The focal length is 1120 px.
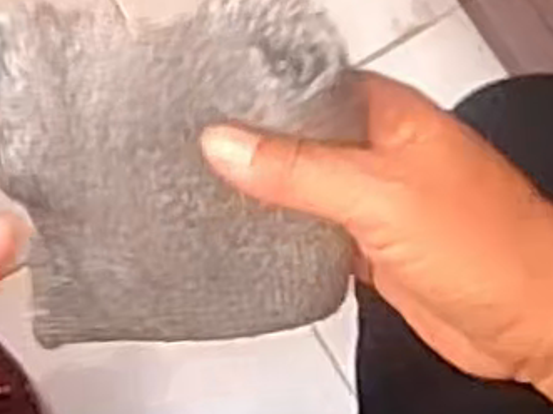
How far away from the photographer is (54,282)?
37.8 cm

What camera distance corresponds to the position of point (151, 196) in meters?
0.351

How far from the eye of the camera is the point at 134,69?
329 mm

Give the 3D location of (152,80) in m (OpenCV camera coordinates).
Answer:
(-0.037, -0.037, 0.329)

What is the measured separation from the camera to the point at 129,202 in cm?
35.3

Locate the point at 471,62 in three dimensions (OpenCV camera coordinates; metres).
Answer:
(0.138, -0.103, 0.801)

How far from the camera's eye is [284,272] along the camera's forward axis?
0.367m

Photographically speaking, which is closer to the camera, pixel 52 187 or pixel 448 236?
pixel 448 236

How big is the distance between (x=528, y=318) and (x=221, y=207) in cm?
9.9

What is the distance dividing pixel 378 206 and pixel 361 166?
1.3cm

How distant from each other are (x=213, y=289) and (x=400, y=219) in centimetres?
8.4

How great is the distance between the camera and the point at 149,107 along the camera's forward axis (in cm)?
33.5

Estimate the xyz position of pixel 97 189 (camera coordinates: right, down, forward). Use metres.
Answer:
(-0.057, -0.005, 0.351)

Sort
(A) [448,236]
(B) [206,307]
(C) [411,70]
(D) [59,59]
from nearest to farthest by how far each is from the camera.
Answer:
1. (A) [448,236]
2. (D) [59,59]
3. (B) [206,307]
4. (C) [411,70]

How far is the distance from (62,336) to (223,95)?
11.3 centimetres

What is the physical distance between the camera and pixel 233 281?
1.207ft

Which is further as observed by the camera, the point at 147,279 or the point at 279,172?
the point at 147,279

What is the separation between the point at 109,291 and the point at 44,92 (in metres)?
0.075

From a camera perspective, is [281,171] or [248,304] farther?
[248,304]

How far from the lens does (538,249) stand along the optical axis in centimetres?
31.0

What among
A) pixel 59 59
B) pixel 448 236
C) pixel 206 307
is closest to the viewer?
pixel 448 236

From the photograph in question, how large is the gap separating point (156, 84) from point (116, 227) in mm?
55

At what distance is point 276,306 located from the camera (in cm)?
37.3
